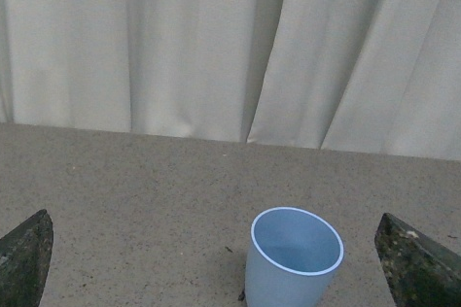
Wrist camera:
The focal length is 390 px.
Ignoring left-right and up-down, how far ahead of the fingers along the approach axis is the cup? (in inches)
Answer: 8 in
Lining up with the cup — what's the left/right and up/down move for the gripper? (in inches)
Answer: right by 4 in, then down by 8 in
